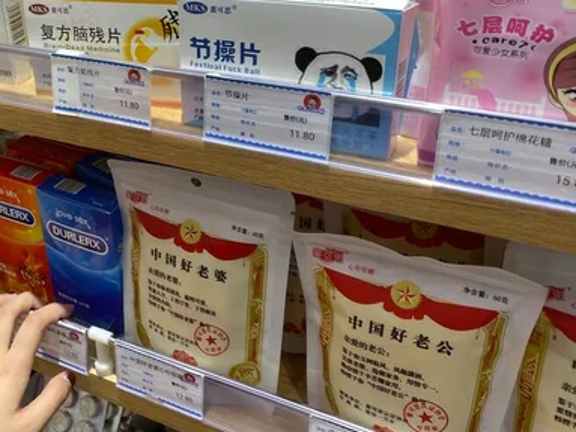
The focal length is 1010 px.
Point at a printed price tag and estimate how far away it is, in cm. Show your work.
Location: (268, 116)
Edge pixels: (203, 104), (331, 130)
Size in the image = sqrt((331 - 203)**2 + (130 - 104)**2) = 131 px
Physical size ~ 7.2 cm
Depth = focal length * physical size / size in the image = 1010 * 7.2 / 131 = 55.5 cm
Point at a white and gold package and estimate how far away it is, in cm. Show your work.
Location: (203, 270)
Edge pixels: (158, 167), (257, 387)
Size in the image = sqrt((257 - 158)**2 + (387 - 167)**2) = 241 px
Physical size ~ 16.1 cm
Depth = focal length * physical size / size in the image = 1010 * 16.1 / 241 = 67.5 cm
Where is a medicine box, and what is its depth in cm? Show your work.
Location: (309, 50)
Edge pixels: (182, 8), (408, 83)
Size in the image = sqrt((408 - 182)**2 + (83 - 8)**2) = 238 px
Physical size ~ 12.8 cm
Depth = focal length * physical size / size in the image = 1010 * 12.8 / 238 = 54.3 cm
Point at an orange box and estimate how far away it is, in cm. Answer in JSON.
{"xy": [12, 223], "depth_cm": 75.9}
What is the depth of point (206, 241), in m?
0.663
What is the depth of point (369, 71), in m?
0.533
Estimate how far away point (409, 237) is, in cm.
65.3
